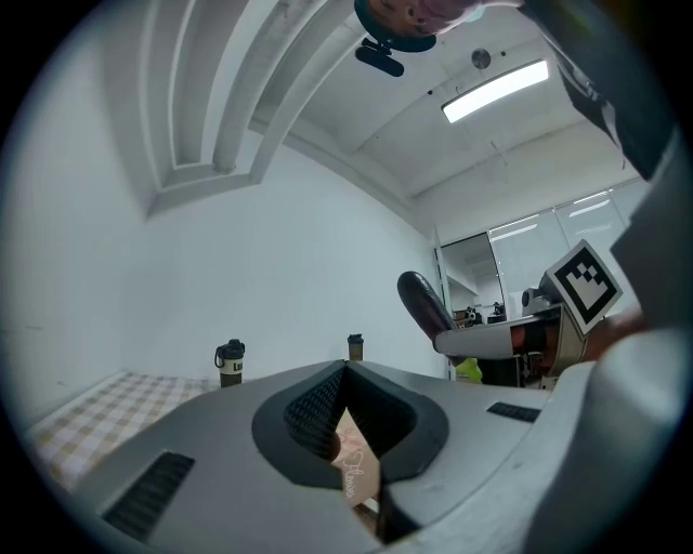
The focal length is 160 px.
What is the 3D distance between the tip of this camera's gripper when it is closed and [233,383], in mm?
570

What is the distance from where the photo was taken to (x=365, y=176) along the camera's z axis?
1.98 metres

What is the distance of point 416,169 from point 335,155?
4.758ft

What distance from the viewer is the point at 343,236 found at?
1245 mm

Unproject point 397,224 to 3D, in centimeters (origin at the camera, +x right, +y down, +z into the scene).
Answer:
(62.9, -64.0, 189.2)

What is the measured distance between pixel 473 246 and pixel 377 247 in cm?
189.3

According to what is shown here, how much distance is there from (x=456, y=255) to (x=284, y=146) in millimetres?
2776

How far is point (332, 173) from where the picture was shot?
1.34 m

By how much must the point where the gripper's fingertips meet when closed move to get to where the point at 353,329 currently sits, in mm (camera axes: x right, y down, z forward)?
(42, 315, 995)

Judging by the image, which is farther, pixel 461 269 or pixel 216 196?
pixel 461 269

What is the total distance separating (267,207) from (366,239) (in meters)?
0.84

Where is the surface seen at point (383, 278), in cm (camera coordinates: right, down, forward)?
(33.9, 1.6, 145.2)

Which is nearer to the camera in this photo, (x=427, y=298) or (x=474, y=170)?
(x=427, y=298)

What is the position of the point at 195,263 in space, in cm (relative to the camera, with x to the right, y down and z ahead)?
(-69.8, -6.2, 59.7)

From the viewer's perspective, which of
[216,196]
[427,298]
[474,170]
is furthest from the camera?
[474,170]

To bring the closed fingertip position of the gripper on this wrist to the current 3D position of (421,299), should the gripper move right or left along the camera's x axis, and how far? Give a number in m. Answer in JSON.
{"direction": "right", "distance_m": 0.082}

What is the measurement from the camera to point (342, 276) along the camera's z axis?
1148mm

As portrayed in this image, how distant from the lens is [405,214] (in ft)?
8.16

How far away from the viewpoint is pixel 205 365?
0.53m

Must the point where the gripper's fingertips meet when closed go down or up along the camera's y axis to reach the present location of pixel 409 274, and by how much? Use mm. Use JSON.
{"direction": "up", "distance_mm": 57}

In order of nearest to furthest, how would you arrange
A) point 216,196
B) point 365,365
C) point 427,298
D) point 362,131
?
1. point 365,365
2. point 427,298
3. point 216,196
4. point 362,131

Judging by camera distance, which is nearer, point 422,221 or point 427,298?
point 427,298

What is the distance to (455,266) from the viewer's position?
2413mm

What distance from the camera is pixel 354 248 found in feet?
4.25

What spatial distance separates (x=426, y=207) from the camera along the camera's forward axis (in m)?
2.73

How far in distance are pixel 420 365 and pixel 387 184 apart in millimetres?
2509

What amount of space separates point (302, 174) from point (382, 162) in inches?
66.43
